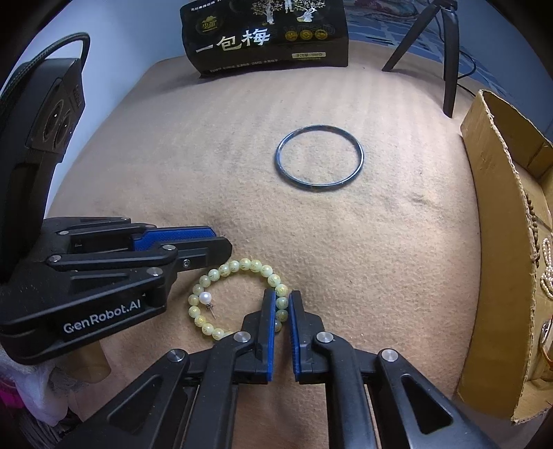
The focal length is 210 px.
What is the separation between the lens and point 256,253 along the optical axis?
13.7 cm

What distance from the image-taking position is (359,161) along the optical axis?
5.90 inches

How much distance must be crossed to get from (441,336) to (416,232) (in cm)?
7.2

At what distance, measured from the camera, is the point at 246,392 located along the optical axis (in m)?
0.106

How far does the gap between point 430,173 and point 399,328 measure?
12.4cm

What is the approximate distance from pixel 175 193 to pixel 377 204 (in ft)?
0.545

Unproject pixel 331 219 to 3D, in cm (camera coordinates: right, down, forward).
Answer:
(3.5, -1.3, 13.6)

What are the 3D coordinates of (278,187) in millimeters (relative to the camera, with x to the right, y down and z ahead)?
(0, -39, 153)

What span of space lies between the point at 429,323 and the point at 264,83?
0.994 feet

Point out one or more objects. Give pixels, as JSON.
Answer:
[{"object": "dark thin bangle", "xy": [320, 187]}, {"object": "tripod leg", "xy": [449, 62]}, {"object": "cardboard box", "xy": [498, 221]}, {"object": "black printed bag", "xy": [266, 35]}, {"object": "pale green bead bracelet", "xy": [242, 265]}]

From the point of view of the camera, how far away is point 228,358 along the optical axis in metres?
0.066

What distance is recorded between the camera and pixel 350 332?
0.358 ft

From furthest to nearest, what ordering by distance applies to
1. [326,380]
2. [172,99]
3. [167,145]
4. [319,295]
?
[172,99], [167,145], [319,295], [326,380]

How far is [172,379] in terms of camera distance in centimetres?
5.2

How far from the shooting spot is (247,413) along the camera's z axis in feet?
0.327

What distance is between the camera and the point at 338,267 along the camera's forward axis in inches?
4.89

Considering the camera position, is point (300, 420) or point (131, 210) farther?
point (131, 210)

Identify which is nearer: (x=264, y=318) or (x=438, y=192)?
(x=264, y=318)
